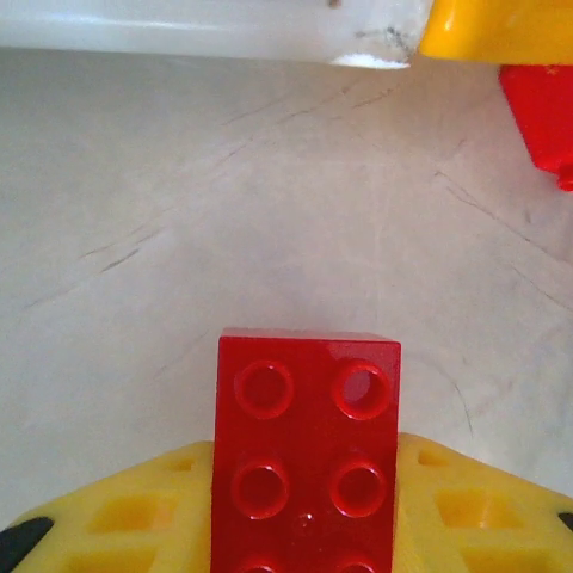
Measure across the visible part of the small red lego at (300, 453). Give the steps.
Real span ≈ 3.0 cm
Edge pixels: (215, 450), (395, 457)
Span in the image = √((395 - 215)² + (457 - 450)²) = 180 px
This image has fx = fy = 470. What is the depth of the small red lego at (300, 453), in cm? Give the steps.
Depth = focal length × real span / span in the image = 470 × 3.0 / 180 = 7.8 cm
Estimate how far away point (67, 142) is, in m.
0.107
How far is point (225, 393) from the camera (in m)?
0.077
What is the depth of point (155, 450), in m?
0.113
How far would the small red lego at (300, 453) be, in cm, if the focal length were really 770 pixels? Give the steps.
Depth = focal length × real span / span in the image = 770 × 3.0 / 180 = 12.8 cm
